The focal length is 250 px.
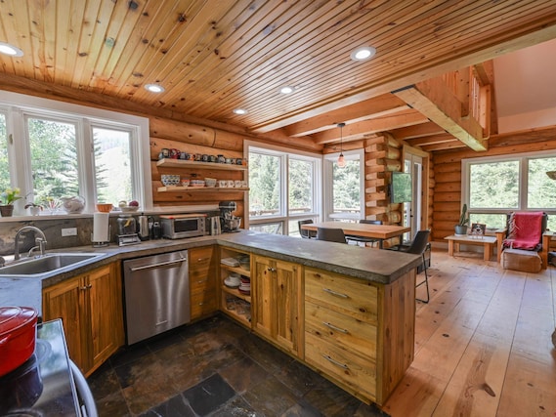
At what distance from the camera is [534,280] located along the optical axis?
394 centimetres

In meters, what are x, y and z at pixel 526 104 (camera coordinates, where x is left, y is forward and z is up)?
(-4.47, 4.78, 1.89)

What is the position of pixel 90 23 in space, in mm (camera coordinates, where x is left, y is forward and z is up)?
(1141, 1468, 1119)

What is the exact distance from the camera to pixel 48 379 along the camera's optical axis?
59 cm

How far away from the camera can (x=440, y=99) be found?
2781 mm

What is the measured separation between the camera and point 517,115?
5.03 meters

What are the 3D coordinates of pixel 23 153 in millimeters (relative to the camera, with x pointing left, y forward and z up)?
(2255, 2113, 483)

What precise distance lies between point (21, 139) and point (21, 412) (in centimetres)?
257

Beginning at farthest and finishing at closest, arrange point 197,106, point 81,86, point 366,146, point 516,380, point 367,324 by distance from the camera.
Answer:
point 366,146
point 197,106
point 81,86
point 516,380
point 367,324

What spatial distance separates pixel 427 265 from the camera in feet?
14.7

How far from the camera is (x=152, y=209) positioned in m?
2.84

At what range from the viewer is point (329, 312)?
1709 millimetres

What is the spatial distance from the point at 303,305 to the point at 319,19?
187 cm

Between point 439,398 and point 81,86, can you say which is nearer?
point 439,398

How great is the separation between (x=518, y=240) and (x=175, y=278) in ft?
19.9

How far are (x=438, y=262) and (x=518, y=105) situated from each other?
3222 millimetres

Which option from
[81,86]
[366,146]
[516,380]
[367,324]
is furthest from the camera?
[366,146]

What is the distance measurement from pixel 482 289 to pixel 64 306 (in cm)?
466

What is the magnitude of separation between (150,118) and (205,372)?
2637 millimetres

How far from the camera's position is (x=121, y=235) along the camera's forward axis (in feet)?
7.82

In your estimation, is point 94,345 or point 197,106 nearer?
point 94,345

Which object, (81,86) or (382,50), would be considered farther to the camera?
(81,86)

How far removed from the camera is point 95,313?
1801 mm
